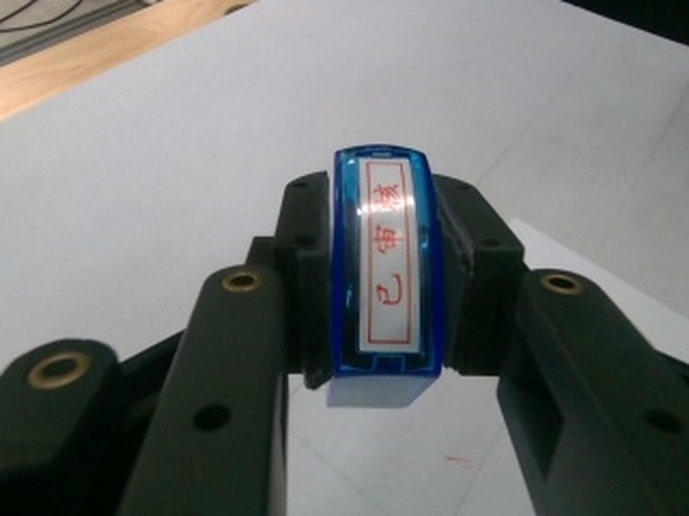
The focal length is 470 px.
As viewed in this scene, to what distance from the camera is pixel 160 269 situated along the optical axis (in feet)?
0.892

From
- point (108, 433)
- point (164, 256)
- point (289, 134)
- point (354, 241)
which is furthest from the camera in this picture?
point (289, 134)

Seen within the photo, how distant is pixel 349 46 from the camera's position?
1.422ft

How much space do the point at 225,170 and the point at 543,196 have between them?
22.6 cm

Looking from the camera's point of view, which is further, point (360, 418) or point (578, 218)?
point (578, 218)

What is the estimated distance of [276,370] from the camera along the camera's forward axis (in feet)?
0.201

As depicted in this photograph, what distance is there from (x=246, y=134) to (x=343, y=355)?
0.289 meters

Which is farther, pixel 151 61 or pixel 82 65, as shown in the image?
pixel 82 65

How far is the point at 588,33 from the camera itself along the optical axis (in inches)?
19.04

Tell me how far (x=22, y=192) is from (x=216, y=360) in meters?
0.309

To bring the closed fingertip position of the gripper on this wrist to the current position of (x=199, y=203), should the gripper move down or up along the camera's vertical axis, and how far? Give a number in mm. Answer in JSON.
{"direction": "up", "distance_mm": 31}

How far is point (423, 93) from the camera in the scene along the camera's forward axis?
396mm

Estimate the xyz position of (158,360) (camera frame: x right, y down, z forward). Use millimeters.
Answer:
(-30, 17, 76)

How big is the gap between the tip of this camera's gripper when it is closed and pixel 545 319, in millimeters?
47

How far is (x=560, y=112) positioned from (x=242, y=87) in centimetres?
26.9

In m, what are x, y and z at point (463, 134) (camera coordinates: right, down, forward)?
(0.094, -0.098, 0.368)

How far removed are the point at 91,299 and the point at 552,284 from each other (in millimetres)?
249

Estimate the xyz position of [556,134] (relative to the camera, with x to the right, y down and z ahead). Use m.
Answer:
(0.172, -0.101, 0.379)

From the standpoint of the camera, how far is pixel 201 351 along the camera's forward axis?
0.063 metres

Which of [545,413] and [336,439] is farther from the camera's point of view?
[336,439]

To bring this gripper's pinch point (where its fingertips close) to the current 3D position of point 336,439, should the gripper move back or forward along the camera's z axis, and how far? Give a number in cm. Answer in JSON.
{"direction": "forward", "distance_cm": 11.5}

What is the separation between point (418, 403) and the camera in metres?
0.237

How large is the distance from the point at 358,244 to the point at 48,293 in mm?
235

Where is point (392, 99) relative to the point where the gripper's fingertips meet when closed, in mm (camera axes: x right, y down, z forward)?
(35, -127, 280)

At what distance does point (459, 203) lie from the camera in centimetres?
10.1

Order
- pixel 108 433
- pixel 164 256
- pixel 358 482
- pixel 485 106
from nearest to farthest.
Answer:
1. pixel 108 433
2. pixel 358 482
3. pixel 164 256
4. pixel 485 106

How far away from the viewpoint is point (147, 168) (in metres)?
0.319
